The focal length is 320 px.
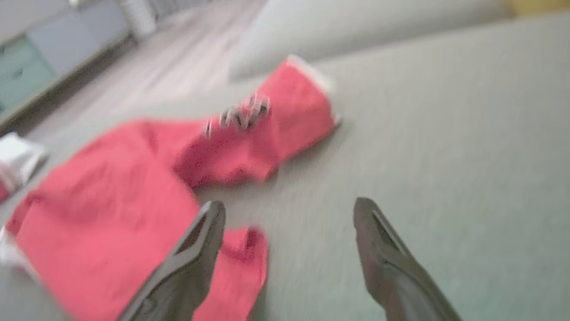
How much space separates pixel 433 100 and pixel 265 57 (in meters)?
0.45

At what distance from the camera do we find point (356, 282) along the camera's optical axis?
0.594ft

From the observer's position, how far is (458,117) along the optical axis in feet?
0.85

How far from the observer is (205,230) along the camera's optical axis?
95 mm

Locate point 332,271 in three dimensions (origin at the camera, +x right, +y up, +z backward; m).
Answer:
(0.029, -0.067, -0.190)

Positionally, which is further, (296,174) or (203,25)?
(203,25)

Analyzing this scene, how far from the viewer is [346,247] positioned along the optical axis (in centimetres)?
19.9

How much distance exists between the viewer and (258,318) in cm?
18.4

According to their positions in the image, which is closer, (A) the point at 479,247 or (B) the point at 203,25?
(A) the point at 479,247

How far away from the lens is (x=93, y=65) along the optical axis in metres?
2.95

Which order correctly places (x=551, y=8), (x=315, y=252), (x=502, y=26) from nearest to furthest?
(x=315, y=252), (x=502, y=26), (x=551, y=8)

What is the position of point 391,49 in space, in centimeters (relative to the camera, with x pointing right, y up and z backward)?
(13.3, 13.9, -41.0)

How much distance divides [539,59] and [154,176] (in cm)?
35.2

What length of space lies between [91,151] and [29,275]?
127 mm

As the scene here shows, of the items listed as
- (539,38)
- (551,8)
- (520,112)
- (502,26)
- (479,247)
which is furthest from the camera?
(551,8)

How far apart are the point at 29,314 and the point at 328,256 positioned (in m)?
0.25

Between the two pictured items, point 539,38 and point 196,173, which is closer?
point 196,173

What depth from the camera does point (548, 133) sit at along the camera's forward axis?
0.22m

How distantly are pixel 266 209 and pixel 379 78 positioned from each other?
0.20 m

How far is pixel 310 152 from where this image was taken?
0.909 feet

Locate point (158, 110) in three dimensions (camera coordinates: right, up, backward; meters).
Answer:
(-0.191, 0.075, -0.489)

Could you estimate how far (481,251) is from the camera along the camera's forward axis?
173mm

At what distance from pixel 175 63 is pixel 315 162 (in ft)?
7.03
